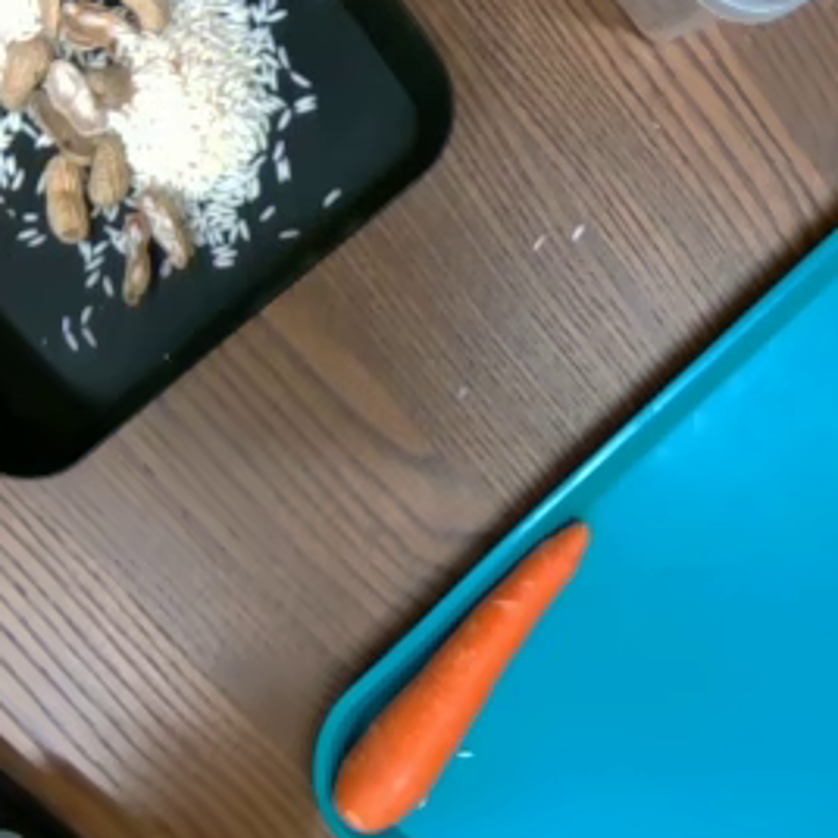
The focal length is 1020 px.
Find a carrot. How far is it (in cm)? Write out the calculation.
Pixel: (395, 761)
Edge pixels: (351, 823), (576, 522)
Size in the image = √((576 − 351)² + (823 − 522)²) = 376 px
Actual size ≈ 13.4 cm
Depth = focal length × actual size / size in the image = 1020 × 13.4 / 376 = 36.4 cm
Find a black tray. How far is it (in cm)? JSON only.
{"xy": [20, 395], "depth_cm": 34.2}
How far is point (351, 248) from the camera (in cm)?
33.8
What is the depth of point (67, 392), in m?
0.343
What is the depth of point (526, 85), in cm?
32.8
